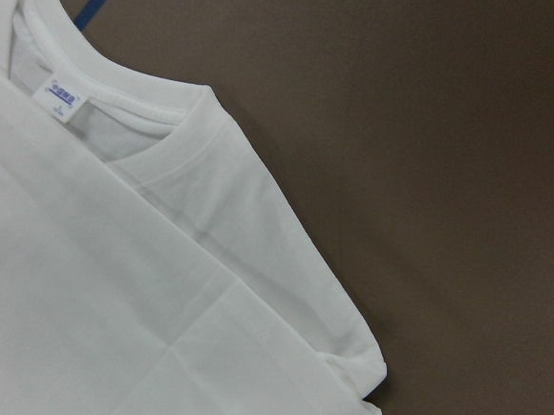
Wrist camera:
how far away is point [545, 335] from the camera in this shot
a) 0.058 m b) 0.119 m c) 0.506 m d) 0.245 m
d) 0.245 m
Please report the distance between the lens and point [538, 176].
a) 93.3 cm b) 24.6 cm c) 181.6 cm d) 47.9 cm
b) 24.6 cm
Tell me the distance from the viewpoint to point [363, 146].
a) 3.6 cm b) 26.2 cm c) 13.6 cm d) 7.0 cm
b) 26.2 cm
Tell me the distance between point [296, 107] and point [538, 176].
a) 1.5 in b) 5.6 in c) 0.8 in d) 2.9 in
b) 5.6 in
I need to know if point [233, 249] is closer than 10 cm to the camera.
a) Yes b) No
b) No
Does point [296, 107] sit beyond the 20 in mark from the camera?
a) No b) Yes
a) No
